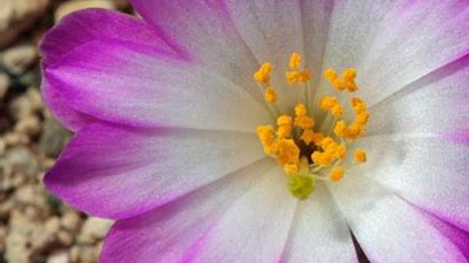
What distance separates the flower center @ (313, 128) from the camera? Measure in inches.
Roughly 5.7 inches.
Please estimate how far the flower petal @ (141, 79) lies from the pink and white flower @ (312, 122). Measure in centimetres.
Straight line: 1.6 centimetres.
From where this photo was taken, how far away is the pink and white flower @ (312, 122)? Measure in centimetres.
It's roughly 14.2 centimetres from the lens.
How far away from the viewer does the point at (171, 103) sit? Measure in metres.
Somewhere near 0.135 metres.
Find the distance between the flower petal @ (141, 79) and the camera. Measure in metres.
Roughly 0.133 metres.
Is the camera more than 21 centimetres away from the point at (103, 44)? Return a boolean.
False
